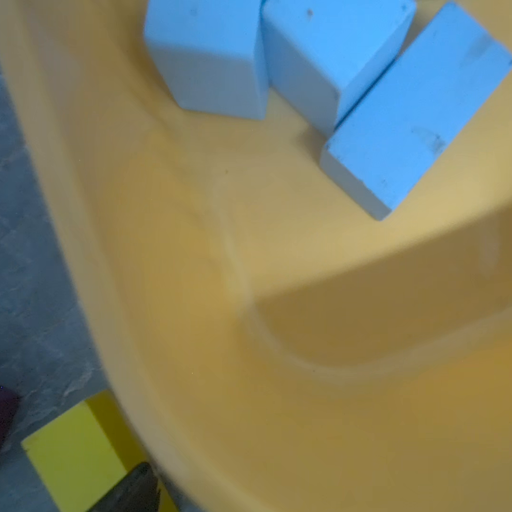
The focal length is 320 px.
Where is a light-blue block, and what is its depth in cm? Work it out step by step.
Location: (427, 96)
Endpoints: (379, 81), (451, 141)
Apparent size = sqrt((451 - 379)^2 + (141 - 81)^2) = 94 px
Actual size ≈ 2.8 cm
Distance from the camera = focal length * actual size / apparent size = 320 * 2.8 / 94 = 9.5 cm
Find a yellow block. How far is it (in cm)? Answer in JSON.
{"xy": [83, 451], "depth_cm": 9.8}
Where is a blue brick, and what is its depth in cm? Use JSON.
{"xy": [203, 36], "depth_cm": 8.4}
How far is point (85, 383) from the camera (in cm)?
11.3
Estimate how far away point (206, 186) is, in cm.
11.2
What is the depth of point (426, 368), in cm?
10.4
